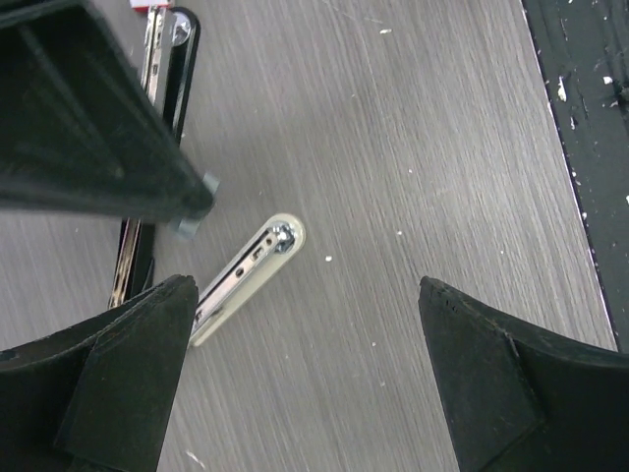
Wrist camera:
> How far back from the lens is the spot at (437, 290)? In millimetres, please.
roughly 128mm
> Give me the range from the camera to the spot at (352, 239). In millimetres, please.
roughly 319mm
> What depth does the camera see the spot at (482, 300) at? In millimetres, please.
roughly 298mm
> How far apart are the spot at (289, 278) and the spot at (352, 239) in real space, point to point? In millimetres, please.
roughly 65mm
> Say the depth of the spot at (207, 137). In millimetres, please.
roughly 343mm
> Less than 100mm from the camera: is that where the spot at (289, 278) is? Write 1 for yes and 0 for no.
0
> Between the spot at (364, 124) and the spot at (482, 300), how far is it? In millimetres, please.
roughly 166mm
